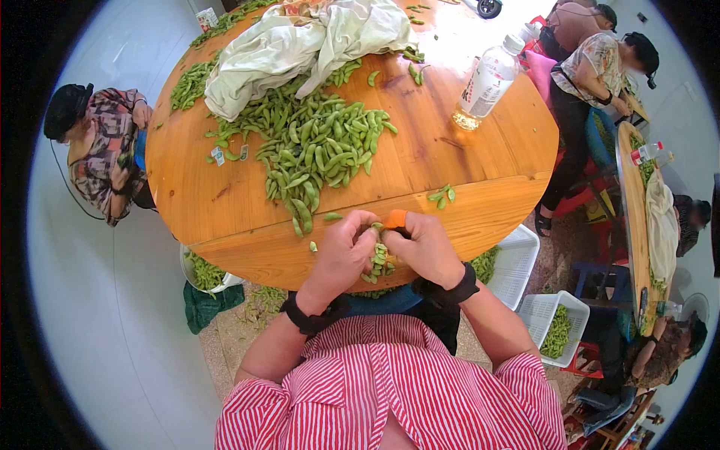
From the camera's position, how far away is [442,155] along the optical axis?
39.7 centimetres

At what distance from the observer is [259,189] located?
1.209 feet

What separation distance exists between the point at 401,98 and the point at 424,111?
0.176 feet

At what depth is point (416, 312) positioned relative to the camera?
0.502 m

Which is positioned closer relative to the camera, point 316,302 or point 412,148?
point 316,302

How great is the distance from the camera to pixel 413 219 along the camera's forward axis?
0.951ft

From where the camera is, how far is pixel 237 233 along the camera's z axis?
35.2 cm

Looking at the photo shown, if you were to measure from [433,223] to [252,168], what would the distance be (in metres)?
0.334

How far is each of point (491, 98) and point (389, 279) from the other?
1.116 feet

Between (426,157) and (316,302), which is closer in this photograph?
(316,302)

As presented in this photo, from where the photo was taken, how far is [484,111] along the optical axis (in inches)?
13.31

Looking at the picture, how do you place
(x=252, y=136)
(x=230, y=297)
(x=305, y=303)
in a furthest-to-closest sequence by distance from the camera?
(x=230, y=297), (x=252, y=136), (x=305, y=303)

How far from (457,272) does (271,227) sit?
0.980 ft

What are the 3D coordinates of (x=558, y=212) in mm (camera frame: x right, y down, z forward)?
(1172, -80, 1162)

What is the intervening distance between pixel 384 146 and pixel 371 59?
0.249 meters

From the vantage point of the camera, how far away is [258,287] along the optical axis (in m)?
1.065

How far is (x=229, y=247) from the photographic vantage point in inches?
13.74

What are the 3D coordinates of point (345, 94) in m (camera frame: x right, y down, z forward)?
(-0.067, -0.265, 0.412)

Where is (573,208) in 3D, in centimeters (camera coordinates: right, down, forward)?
(131.2, -11.3, 112.8)

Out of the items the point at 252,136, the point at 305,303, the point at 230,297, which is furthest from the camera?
the point at 230,297

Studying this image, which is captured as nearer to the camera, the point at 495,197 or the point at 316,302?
the point at 316,302

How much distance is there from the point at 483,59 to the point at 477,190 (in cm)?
23.5

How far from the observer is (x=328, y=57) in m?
0.320
